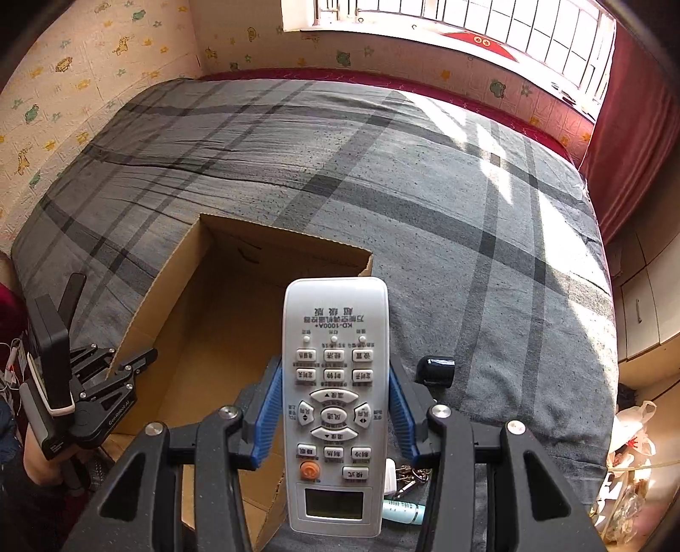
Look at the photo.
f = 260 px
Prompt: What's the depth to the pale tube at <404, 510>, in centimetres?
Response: About 20.5 centimetres

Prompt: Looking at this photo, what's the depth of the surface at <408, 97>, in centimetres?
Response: About 60.5 centimetres

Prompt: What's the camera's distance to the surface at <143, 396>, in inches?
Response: About 9.5 inches

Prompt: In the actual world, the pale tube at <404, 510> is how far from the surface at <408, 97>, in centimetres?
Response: About 93.6 centimetres

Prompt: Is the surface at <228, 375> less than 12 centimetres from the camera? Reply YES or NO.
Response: NO

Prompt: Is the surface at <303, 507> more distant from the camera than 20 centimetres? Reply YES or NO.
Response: NO

